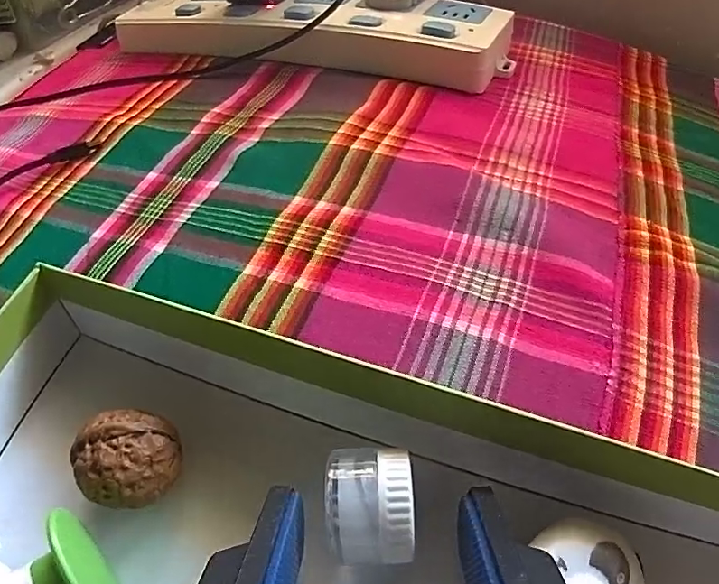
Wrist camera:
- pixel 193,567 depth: 125 mm
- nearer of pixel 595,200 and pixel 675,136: pixel 595,200
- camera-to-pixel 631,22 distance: 342 mm
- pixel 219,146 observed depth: 246 mm
